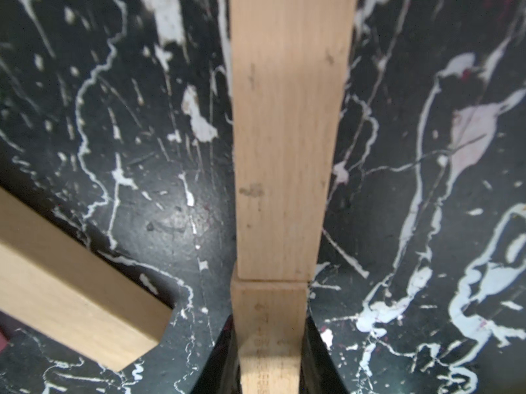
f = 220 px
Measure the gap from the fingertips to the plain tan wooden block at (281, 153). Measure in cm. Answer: 7.4 centimetres.
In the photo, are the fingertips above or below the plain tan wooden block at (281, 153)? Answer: Below.
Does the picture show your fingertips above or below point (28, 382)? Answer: Above.
